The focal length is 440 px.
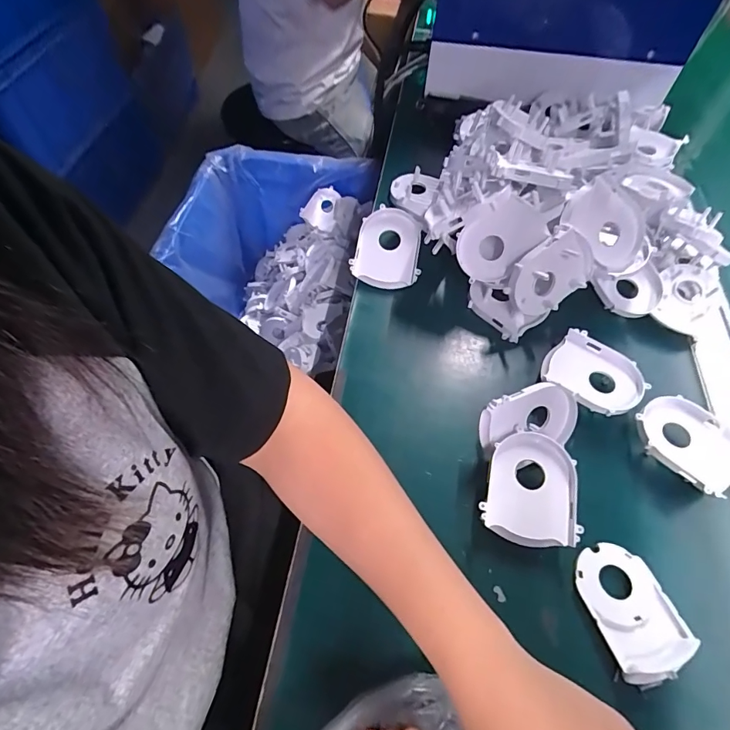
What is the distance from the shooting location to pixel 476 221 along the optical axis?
41.3 centimetres

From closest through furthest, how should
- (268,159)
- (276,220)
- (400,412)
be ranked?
(400,412), (268,159), (276,220)

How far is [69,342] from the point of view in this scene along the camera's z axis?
0.192 m

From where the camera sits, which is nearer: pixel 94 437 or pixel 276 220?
pixel 94 437

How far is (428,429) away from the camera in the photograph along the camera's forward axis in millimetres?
390

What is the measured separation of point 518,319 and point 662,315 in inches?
5.54

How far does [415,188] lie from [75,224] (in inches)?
16.76

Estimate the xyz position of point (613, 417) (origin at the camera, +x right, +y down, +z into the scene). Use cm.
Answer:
(22.2, 4.7, 39.1)

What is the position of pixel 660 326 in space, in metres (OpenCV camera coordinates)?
(0.295, -0.039, 0.437)

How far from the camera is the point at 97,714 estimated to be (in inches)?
9.10

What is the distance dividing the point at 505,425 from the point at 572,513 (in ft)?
0.261

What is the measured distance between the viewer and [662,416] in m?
0.379

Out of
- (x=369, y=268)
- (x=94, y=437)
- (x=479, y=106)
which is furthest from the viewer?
(x=479, y=106)

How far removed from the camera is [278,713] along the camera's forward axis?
273mm

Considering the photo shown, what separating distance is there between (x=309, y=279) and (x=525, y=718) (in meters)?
0.659

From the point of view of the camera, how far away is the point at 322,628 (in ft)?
1.016

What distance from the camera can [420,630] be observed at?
24.8 cm

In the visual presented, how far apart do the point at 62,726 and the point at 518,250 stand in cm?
44.7

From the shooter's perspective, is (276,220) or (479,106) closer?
(479,106)

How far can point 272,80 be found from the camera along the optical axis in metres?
0.948

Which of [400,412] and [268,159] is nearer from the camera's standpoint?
[400,412]

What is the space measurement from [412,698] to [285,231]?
2.658 feet

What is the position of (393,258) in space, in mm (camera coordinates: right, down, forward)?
(31, -114, 469)
